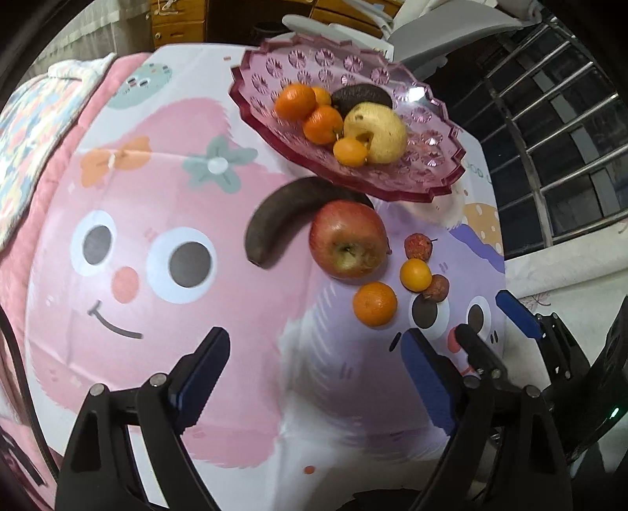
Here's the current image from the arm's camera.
Q1. For grasp planning: is the width of the orange at pixel (376, 298) more than 2 centimeters? Reply YES or NO.
A1. YES.

Q2. How should the tangerine at pixel (295, 103) be displaced, using the camera's left/right, up/down and forward/back directions, so that it sits where the orange at pixel (376, 298) is? (in cm)
A2. 7.0 centimeters to the right, 18.6 centimeters down, 0.0 centimeters forward.

Q3. Toward the dark avocado at pixel (345, 98), how far does the dark long fruit at pixel (304, 195) need to go in each camera direction: left/right, up/down, forward/back? (in cm)
A3. 4.6 centimeters to the right, 13.4 centimeters up, 2.5 centimeters forward.

